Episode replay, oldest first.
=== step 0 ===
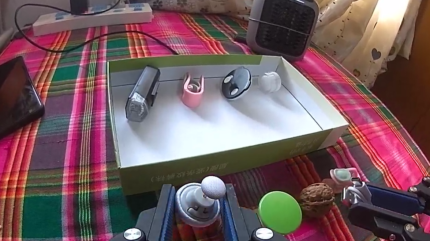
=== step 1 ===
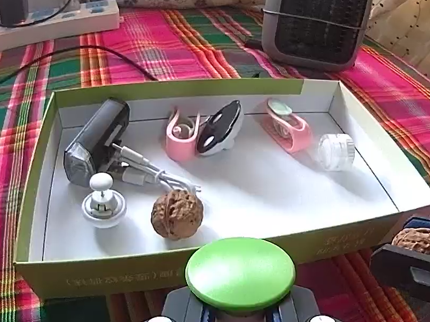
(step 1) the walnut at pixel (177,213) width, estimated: 2.8 cm
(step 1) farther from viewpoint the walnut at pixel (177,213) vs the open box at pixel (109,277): the walnut
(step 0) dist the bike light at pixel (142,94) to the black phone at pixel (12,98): 16.7 cm
